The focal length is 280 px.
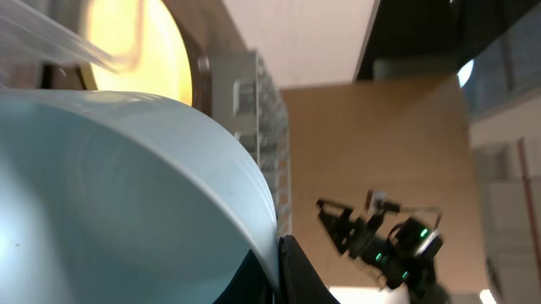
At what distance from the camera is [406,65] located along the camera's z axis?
3.620 feet

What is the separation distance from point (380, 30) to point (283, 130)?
0.44 metres

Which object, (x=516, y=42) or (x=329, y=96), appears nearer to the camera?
(x=329, y=96)

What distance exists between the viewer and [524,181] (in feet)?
6.74

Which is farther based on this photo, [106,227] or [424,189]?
[424,189]

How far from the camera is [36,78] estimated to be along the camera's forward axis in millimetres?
198

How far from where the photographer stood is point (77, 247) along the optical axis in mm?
132

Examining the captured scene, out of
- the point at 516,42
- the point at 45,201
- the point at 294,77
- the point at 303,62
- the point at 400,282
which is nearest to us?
the point at 45,201

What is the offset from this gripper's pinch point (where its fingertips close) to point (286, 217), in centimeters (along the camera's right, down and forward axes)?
(4.9, 18.4, 83.0)

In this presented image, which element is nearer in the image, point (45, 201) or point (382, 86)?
point (45, 201)

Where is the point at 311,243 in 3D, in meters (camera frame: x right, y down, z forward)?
(0.152, 0.356, 1.074)

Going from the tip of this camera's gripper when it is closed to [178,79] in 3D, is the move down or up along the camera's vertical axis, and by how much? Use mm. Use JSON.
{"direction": "up", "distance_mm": 137}

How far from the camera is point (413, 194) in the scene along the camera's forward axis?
103.4 centimetres

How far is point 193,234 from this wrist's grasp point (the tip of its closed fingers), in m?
0.06

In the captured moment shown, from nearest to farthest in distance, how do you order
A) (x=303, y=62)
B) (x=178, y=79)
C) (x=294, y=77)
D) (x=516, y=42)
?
(x=178, y=79) < (x=303, y=62) < (x=294, y=77) < (x=516, y=42)

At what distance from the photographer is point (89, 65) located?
0.24 m

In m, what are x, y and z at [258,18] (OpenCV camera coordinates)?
(-0.037, -0.348, 0.707)

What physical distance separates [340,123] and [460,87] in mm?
479

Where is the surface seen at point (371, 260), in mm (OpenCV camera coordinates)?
(182, 199, 503)

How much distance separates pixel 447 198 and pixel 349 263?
0.44m

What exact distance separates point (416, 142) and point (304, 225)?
54.3 centimetres

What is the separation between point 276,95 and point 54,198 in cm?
67.6

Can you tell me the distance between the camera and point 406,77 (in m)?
1.10

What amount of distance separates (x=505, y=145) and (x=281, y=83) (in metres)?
1.95

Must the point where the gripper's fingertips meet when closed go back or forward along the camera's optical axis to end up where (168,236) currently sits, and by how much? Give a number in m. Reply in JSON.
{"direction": "forward", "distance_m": 0.043}

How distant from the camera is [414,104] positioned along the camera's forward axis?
108.1 centimetres

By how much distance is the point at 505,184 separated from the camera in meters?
2.08
